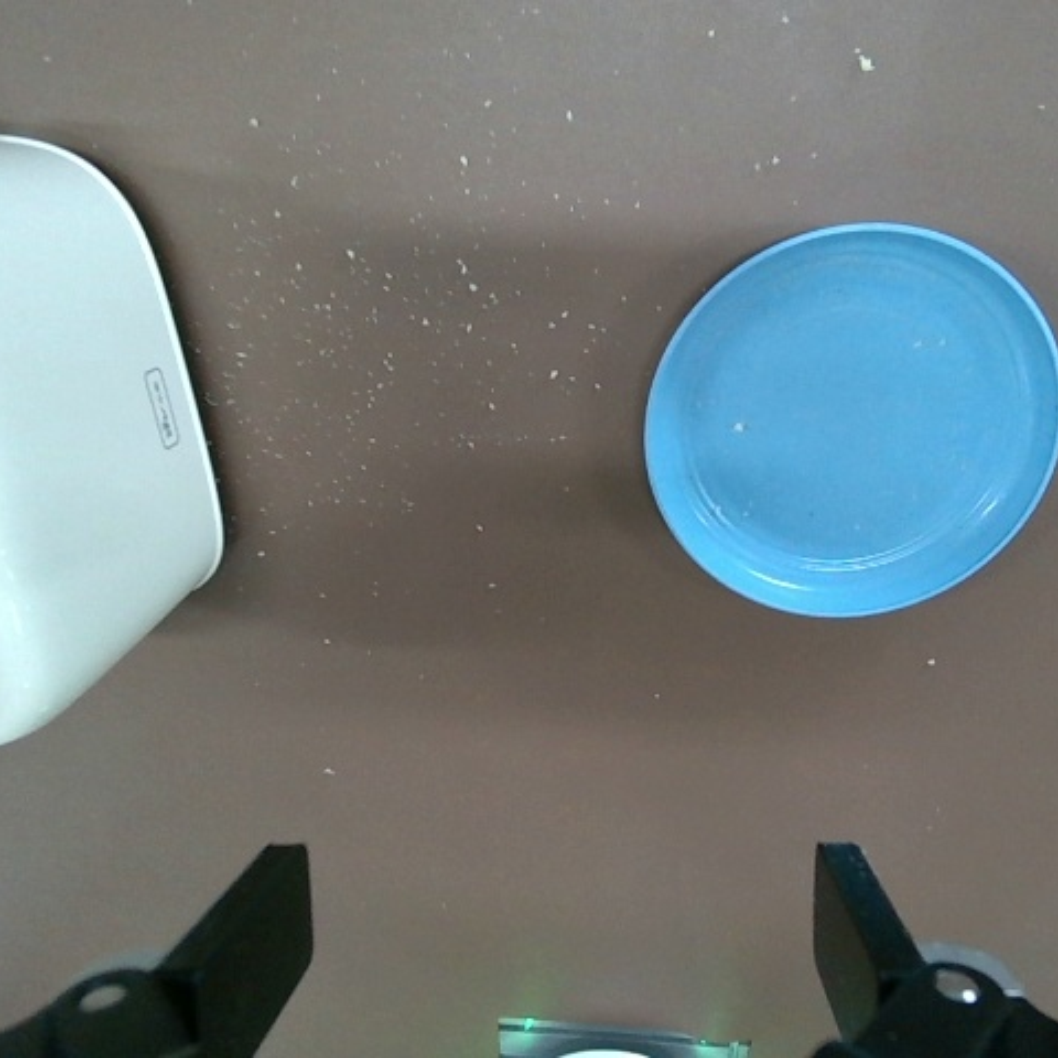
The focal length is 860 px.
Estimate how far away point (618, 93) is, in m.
0.37
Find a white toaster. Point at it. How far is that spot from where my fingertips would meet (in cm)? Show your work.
Where the fingertips would meet: pixel (566, 860), depth: about 16.4 cm
White toaster: pixel (40, 419), depth: about 32.0 cm
Ahead = object depth - fingertip depth = 32.0 - 16.4 = 15.6 cm
Right of the fingertips: about -20.9 cm
Down from the fingertips: about -10.7 cm
Straight-line distance = sqrt(ahead^2 + right^2 + down^2) = sqrt(15.6^2 + (-20.9)^2 + (-10.7)^2) = 28.2 cm
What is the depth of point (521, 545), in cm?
47.0
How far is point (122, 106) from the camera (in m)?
0.38
